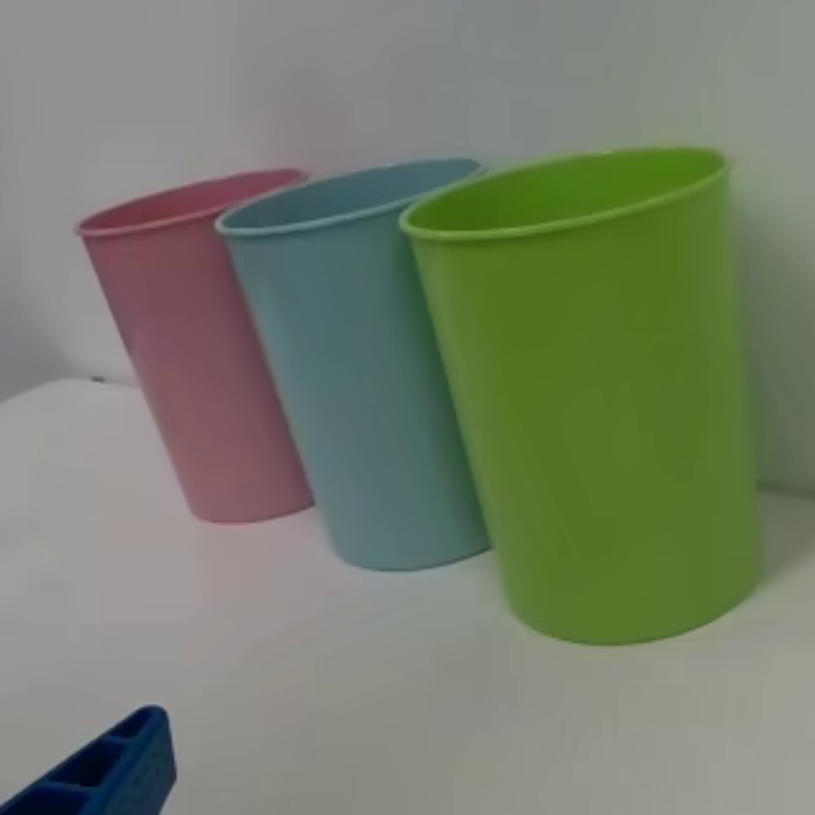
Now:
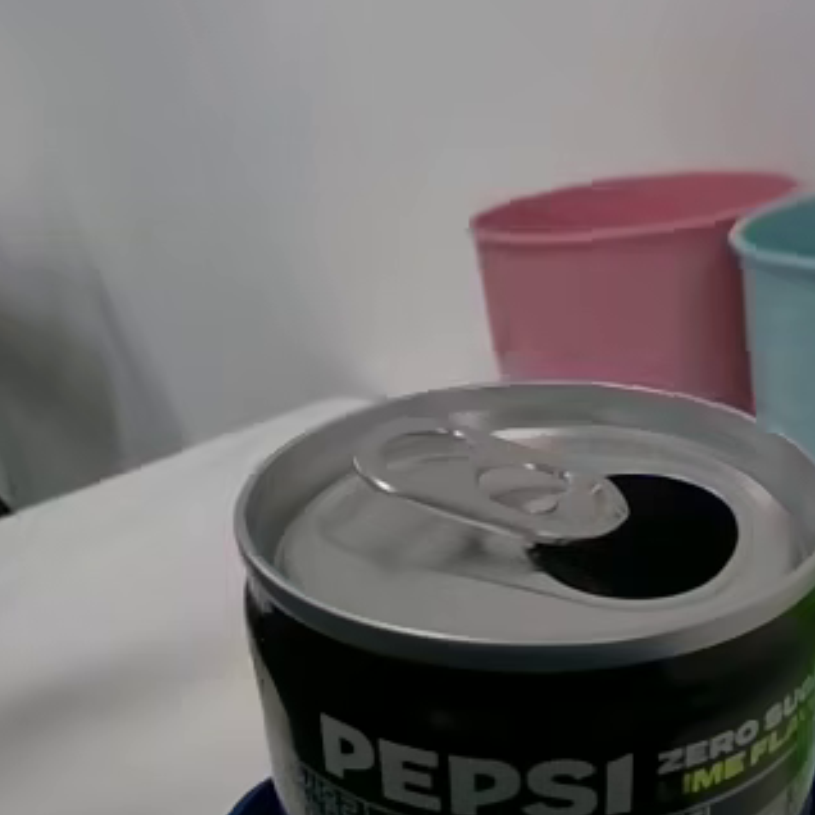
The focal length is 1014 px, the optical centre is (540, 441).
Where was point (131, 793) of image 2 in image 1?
out of view
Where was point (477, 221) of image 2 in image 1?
[93, 216]
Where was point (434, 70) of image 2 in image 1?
[80, 97]
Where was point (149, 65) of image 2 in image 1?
out of view
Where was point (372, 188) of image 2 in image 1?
[53, 193]
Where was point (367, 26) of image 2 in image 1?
[25, 63]
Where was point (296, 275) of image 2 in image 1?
[7, 272]
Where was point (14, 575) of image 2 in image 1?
out of view
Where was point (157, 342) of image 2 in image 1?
out of view
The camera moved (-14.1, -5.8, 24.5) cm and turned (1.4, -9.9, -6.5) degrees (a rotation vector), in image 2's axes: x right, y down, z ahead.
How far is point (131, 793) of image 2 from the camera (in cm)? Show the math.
In image 1: out of view, so can't triangulate
Depth ≈ 48.9 cm
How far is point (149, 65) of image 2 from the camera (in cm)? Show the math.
In image 1: out of view, so can't triangulate
Depth ≈ 108.0 cm
